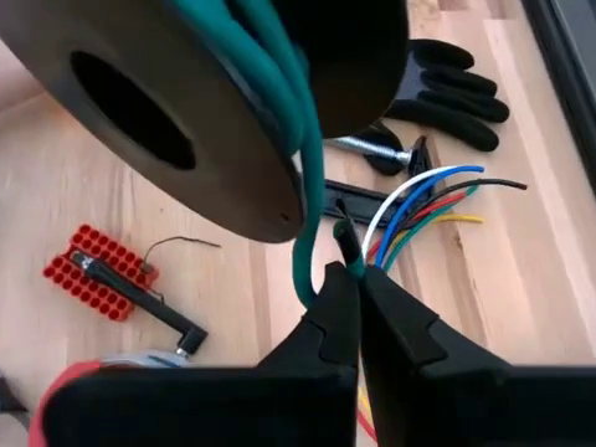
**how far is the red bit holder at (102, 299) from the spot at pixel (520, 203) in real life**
about 35.0 cm

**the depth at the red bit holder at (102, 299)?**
about 28.7 cm

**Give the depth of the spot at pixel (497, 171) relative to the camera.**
about 35.7 cm

